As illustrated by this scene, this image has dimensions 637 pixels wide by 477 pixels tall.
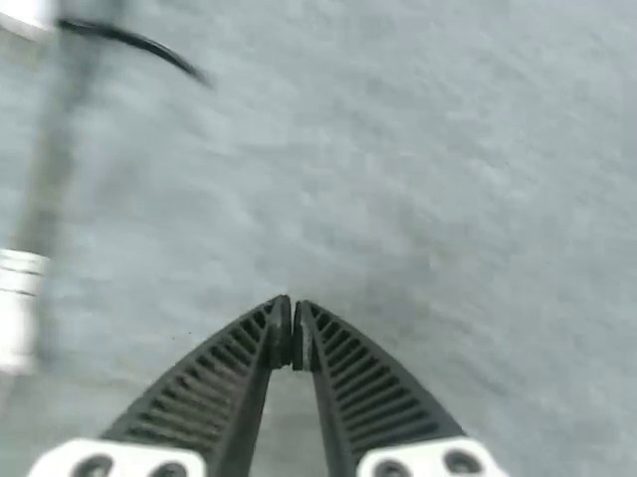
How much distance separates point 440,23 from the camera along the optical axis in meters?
0.261

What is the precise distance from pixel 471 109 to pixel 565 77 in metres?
0.085

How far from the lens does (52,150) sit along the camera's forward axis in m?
0.169

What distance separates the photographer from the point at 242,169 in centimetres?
19.0

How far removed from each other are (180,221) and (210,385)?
0.313 ft

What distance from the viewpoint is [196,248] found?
173mm

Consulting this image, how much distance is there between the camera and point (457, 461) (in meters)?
0.076

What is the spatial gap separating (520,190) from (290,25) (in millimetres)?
145

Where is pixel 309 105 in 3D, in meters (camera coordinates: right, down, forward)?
(-0.009, -0.063, 0.212)

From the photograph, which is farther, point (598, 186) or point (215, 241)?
point (598, 186)

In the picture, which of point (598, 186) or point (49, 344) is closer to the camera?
point (49, 344)

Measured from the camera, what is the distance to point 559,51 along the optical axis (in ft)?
0.948

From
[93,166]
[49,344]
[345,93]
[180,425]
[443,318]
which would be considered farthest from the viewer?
[345,93]

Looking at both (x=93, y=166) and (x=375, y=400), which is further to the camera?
(x=93, y=166)

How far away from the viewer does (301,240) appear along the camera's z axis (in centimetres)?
18.8

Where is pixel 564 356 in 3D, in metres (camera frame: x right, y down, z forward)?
(0.109, 0.054, 0.208)

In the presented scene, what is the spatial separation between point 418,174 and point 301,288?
0.276 feet

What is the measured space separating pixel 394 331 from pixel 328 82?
0.123m

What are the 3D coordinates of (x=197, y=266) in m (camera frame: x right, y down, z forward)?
(-0.050, 0.011, 0.171)

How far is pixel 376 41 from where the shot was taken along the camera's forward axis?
24.0cm

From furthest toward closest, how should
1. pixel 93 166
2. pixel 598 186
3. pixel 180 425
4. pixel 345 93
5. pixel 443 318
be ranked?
pixel 598 186 > pixel 345 93 > pixel 443 318 > pixel 93 166 > pixel 180 425

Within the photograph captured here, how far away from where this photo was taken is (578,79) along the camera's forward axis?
285 mm

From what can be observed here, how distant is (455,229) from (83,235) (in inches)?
6.21
